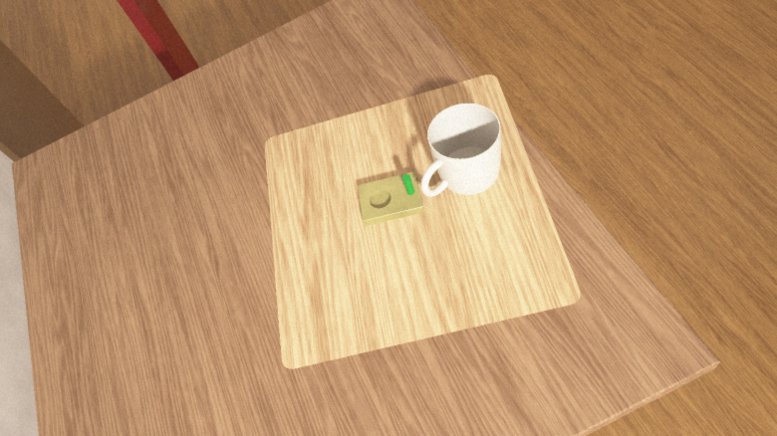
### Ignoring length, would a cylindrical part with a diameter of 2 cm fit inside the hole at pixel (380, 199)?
yes

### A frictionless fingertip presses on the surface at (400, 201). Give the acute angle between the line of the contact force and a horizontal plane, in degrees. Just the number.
90

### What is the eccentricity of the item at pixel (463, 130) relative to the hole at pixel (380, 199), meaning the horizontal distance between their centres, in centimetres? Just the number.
13

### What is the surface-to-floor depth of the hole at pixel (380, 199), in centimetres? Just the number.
1

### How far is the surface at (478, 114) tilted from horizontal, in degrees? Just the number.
89

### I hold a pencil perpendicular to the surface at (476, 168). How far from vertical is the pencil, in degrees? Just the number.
89

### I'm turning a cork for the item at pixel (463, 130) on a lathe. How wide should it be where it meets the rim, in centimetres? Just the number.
9

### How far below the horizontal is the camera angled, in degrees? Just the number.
56

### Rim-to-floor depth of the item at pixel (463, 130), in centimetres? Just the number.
9

